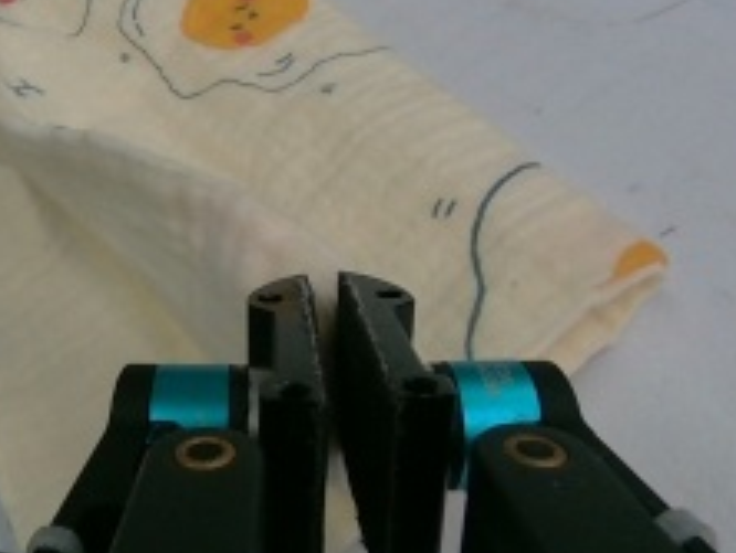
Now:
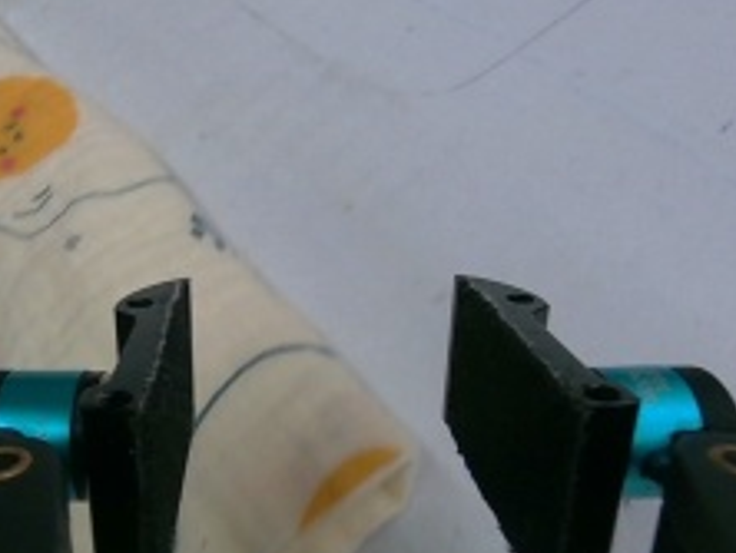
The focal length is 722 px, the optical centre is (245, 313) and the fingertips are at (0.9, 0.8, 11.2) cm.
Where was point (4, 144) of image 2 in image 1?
[238, 21]
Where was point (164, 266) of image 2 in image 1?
[416, 102]
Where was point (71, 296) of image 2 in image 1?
[333, 129]
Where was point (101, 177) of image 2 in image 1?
[344, 43]
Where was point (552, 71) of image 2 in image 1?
[732, 11]
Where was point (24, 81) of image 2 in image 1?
out of view
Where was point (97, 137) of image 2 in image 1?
[332, 15]
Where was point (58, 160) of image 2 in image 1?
[296, 33]
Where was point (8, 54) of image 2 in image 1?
out of view
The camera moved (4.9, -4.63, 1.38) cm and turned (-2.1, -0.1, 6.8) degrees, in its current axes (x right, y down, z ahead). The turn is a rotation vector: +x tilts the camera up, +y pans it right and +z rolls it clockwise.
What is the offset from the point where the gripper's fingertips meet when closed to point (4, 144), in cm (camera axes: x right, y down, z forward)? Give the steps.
Same point in image 1: (238, 21)
Lens distortion: small
Corrected for the turn = (238, 21) rotated by (2.1, 0.1, -6.8) degrees = (203, -7)
Parallax in x = 203 − 4 = 199 px
Pixels from centre = 203 − 245 = -42 px
Depth = (focal length × move right − pixels from centre × move ahead) / parallax = (722 × 4.9 − (-42) × 1.38) / 199 = (3537.8 − (-57.96)) / 199 = 3595.76 / 199 = 18.1 cm
Right of the camera = (x − centre x) × depth / focal length = (4 − 245) × 18.1 / 722 = -6.0 cm
Down from the camera = (y − centre y) × depth / focal length = (144 − 313) × 18.1 / 722 = -4.2 cm
Offset = (right, down, depth) − fingertips = (-6.0, -4.2, 18.1) − (0.9, 0.8, 11.2) = (-6.9, -5.0, 6.9) cm
Is that point where the fingertips would close? no
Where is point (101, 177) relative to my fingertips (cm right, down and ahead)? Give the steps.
Same point in image 1: (344, 43)
Lens distortion: small
Corrected for the turn = (344, 43) rotated by (2.1, 0.1, -6.8) degrees = (312, 2)
Parallax in x = 312 − 101 = 211 px
Pixels from centre = 312 − 245 = 67 px
Depth = (focal length × move right − pixels from centre × move ahead) / parallax = (722 × 4.9 − 67 × 1.38) / 211 = (3537.8 − 92.46) / 211 = 3445.34 / 211 = 16.3 cm
Right of the camera = (x − centre x) × depth / focal length = (101 − 245) × 16.3 / 722 = -3.3 cm
Down from the camera = (y − centre y) × depth / focal length = (177 − 313) × 16.3 / 722 = -3.1 cm
Offset = (right, down, depth) − fingertips = (-3.3, -3.1, 16.3) − (0.9, 0.8, 11.2) = (-4.2, -3.9, 5.1) cm
Is that point where the fingertips would close? no
